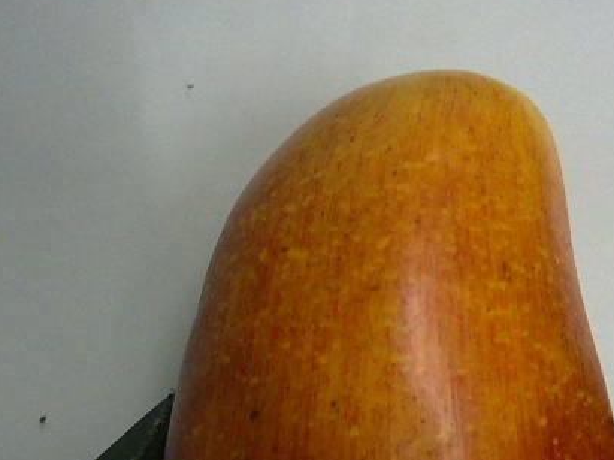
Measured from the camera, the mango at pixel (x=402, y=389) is 60 mm away.
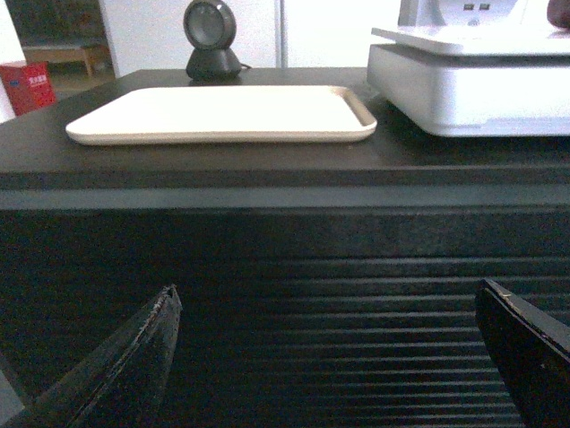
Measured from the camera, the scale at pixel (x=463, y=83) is 285 mm away.
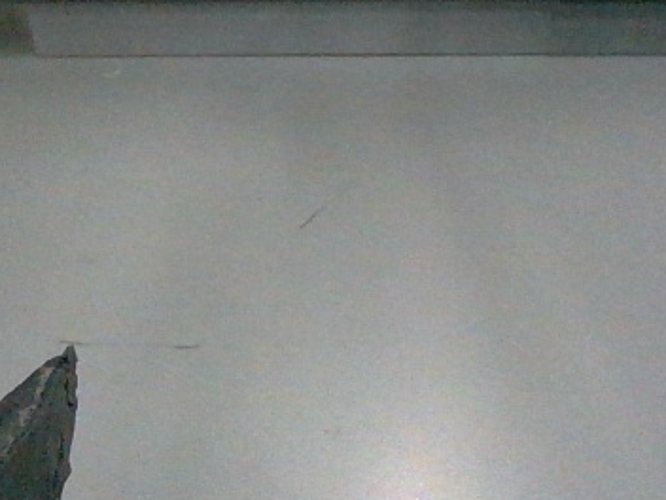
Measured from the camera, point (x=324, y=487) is 794 mm away.
